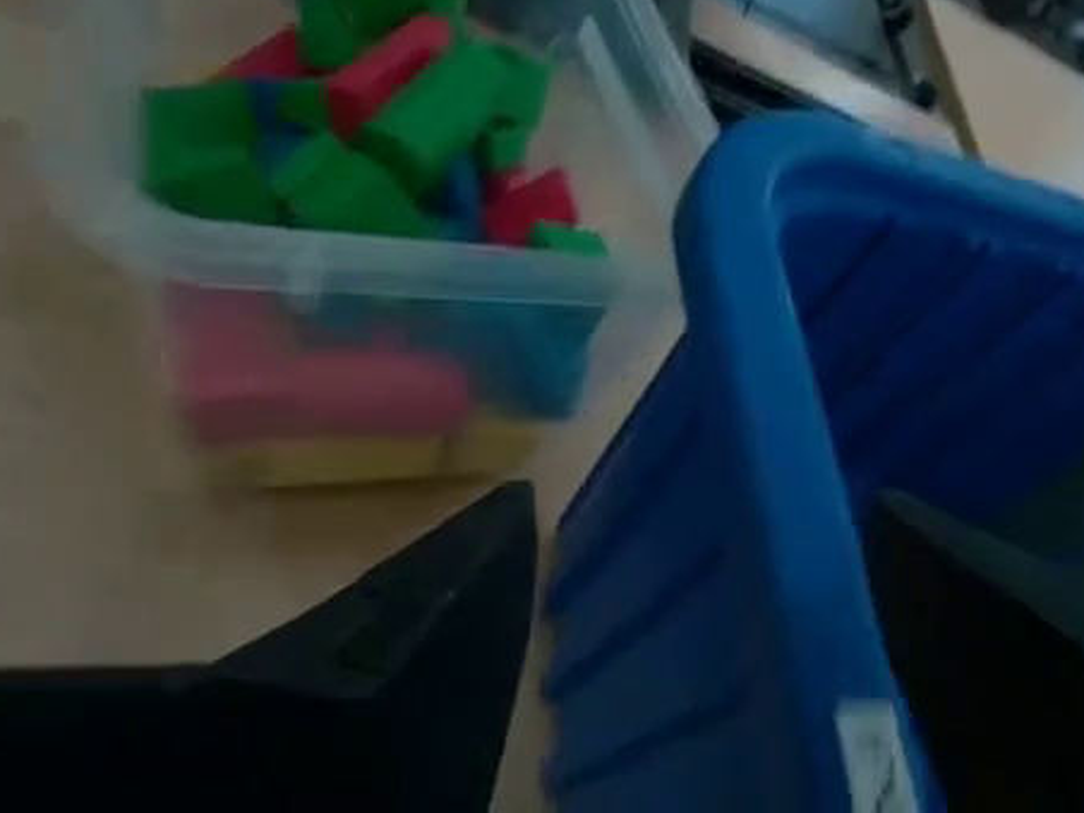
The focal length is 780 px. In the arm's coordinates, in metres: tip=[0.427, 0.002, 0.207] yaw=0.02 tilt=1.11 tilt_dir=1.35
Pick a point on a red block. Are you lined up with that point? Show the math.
Red block: at (420, 37)
Where the gripper would land if it went straight down: (383, 809)
Offset right in the picture ≈ -0.059 m, after correcting for the viewing angle (in raw pixels, the point is right of the landing spot)
Offset up in the picture ≈ 0.233 m
Picture right, in the arm's axes = (cos(yaw), sin(yaw)) = (cos(0.02), sin(0.02)) = (1.000, 0.020)
Picture up, in the arm's axes = (-sin(yaw), cos(yaw)) = (-0.020, 1.000)
Move = offset right · picture right + offset up · picture up = -0.059 · (1.000, 0.020) + 0.233 · (-0.020, 1.000) = (-0.064, 0.232) m
New position = tip + move = (0.427, 0.002) + (-0.064, 0.232) = (0.363, 0.234) m
Distance to move = √((-0.064)² + 0.232²) = 0.241 m
Lined up (within 0.02 m)? 0.241 ≥ 0.02, so no
